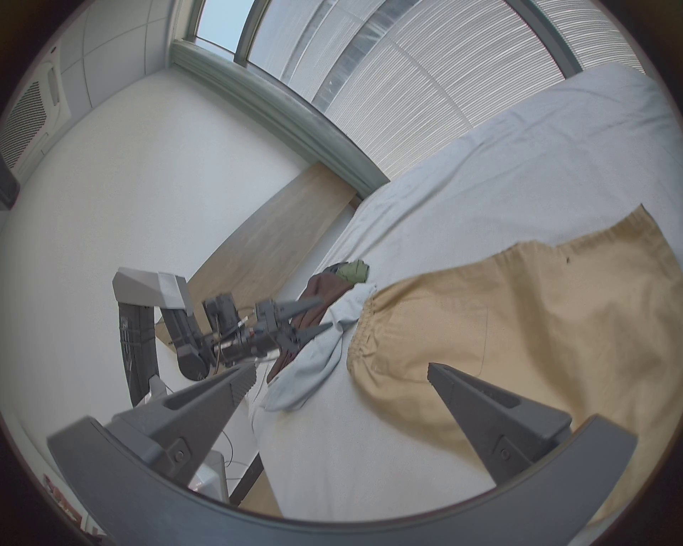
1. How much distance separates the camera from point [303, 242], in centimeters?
106.7 centimeters
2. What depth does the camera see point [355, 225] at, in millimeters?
1028 millimeters
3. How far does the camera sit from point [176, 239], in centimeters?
75.9 centimeters
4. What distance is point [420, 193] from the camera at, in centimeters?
60.8 centimeters
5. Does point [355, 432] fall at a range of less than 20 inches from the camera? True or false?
true
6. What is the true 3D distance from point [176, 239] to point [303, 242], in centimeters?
71.2 centimeters
